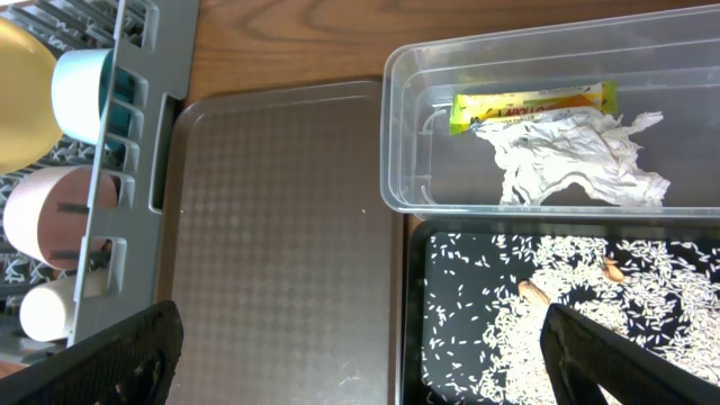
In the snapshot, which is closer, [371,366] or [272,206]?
[371,366]

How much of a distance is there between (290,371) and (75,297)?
0.224 meters

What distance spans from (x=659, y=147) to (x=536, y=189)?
105 mm

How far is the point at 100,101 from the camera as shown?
1.243 feet

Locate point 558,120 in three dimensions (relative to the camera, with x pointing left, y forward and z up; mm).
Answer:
(-172, 309, 68)

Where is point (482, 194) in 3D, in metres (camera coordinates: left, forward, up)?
(-0.118, 0.343, 0.007)

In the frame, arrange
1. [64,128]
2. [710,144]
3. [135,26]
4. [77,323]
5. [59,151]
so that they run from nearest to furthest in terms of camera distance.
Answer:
[710,144] < [77,323] < [64,128] < [135,26] < [59,151]

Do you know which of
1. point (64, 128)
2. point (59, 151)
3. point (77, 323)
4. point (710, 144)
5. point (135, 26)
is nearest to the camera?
point (710, 144)

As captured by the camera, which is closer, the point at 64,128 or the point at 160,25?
the point at 64,128

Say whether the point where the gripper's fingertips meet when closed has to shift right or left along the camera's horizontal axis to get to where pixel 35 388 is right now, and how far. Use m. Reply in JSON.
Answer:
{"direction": "left", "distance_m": 0.051}

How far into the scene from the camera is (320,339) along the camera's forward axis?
374mm

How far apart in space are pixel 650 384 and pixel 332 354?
33.8 centimetres

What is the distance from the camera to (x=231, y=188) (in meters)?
0.435

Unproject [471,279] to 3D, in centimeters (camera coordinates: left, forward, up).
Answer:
(-10.7, 33.8, -7.3)

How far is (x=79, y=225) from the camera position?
376 mm

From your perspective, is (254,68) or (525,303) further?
(254,68)

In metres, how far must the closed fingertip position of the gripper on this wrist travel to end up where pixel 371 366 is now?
0.286

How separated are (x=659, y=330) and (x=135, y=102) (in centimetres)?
55.9

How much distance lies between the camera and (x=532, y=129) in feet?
1.030

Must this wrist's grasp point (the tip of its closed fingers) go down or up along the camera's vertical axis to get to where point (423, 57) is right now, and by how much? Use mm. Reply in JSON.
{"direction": "up", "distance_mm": 149}

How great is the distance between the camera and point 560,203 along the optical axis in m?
0.318

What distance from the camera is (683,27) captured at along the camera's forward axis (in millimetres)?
276

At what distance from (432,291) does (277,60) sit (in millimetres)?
323

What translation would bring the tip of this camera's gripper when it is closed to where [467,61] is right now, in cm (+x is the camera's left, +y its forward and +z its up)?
(-9.1, 20.3, 14.9)

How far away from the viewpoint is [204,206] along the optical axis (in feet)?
1.451

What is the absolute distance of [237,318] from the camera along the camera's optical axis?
0.406 metres

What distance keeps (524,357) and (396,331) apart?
0.113 m
